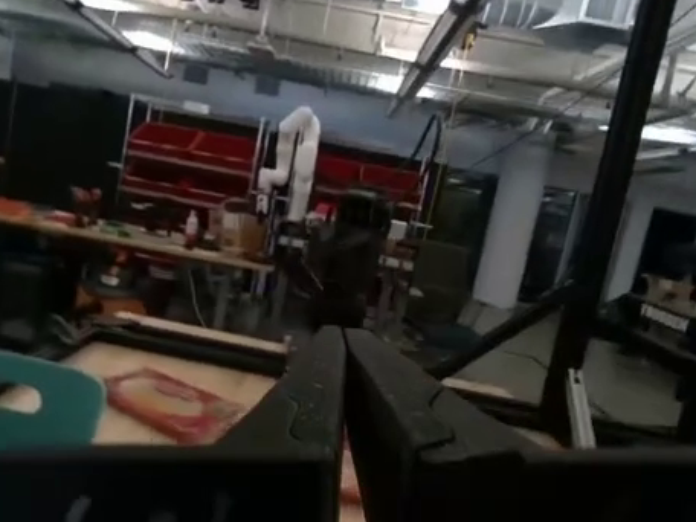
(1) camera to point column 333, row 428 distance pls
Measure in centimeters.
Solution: Point column 333, row 428 sits about 6.3 cm away.
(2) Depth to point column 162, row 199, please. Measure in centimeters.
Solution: 335.6 cm.
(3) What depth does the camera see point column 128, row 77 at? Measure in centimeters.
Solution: It's roughly 458.7 cm from the lens.
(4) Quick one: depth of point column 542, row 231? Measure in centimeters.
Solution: I'd say 510.6 cm.
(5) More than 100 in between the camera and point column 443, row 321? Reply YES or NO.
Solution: YES
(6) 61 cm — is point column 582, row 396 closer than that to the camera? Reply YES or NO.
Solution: NO
